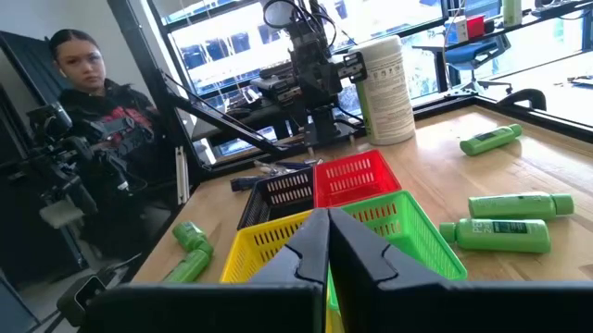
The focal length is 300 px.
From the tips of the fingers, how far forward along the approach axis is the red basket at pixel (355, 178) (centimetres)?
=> 38.2 cm
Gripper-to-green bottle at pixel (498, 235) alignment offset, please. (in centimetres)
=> right by 18.8 cm, then down by 11.6 cm
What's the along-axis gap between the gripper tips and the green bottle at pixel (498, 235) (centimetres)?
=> 16.3 cm
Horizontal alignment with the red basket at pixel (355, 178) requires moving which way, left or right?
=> right
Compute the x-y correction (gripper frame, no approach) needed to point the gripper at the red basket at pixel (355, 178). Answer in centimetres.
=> right by 7.9 cm, then down by 14.6 cm
